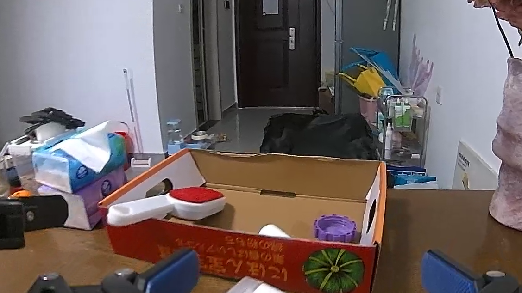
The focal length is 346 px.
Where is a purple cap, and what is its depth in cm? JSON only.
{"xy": [333, 229], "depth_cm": 42.6}
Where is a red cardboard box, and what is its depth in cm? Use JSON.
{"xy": [240, 259], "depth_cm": 33.7}
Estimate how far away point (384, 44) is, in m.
2.812
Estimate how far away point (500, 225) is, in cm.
46.1
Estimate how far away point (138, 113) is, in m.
2.634
